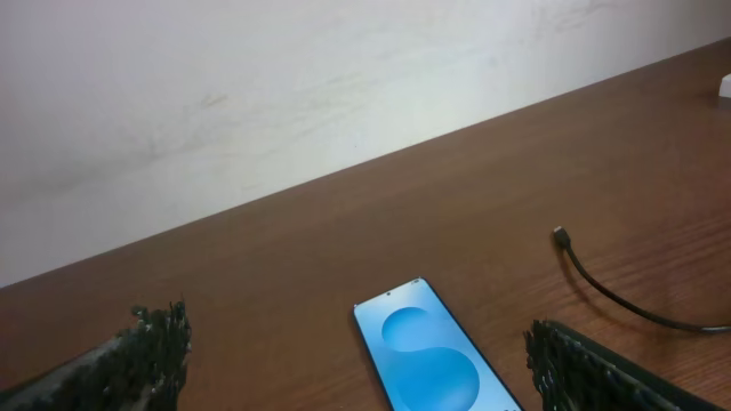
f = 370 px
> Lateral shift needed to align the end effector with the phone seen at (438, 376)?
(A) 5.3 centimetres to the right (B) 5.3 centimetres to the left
(A) 5.3 centimetres to the right
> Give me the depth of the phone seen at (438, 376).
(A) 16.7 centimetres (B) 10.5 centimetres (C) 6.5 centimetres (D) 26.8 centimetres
(D) 26.8 centimetres
